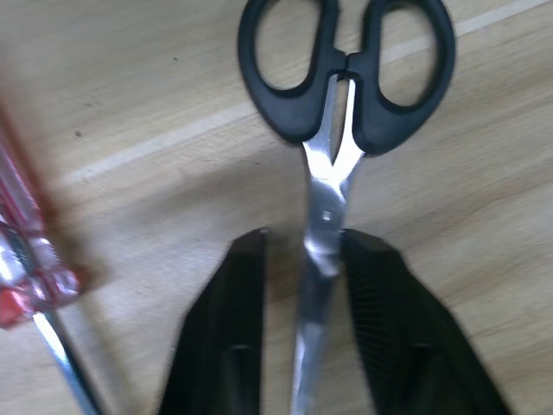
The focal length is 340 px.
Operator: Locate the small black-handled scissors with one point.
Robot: column 342, row 104
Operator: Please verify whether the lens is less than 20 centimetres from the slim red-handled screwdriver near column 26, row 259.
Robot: yes
